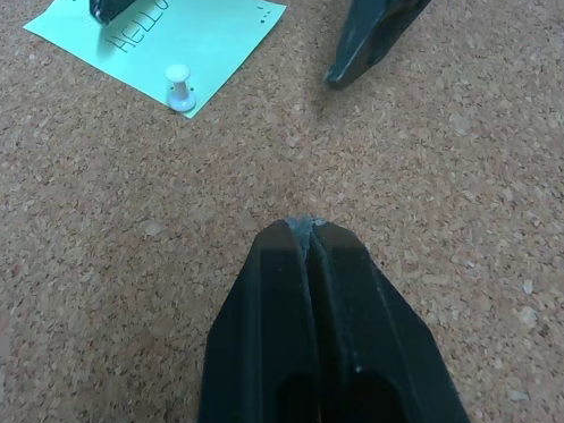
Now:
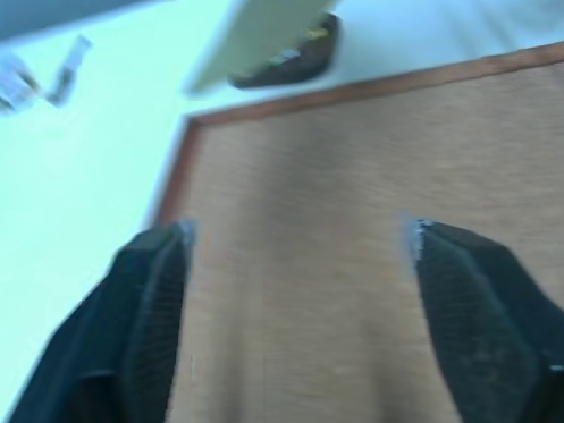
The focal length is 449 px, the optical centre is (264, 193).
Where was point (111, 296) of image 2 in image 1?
on the gripper
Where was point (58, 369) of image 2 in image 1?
on the gripper
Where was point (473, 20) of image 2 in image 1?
out of view
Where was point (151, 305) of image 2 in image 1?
on the gripper
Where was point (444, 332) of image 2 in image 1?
on the gripper
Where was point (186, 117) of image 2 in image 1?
out of view
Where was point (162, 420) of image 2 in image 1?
on the gripper
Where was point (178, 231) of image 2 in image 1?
on the gripper
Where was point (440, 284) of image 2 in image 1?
on the gripper
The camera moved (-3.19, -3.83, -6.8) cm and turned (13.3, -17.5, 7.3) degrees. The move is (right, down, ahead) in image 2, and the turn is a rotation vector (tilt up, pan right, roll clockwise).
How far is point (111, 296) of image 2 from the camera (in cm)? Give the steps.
In image 1: it moves with the camera, so can't triangulate
Depth by eye: about 7.1 cm
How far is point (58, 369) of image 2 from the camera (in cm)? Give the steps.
In image 1: it moves with the camera, so can't triangulate
Depth by eye: about 6.1 cm
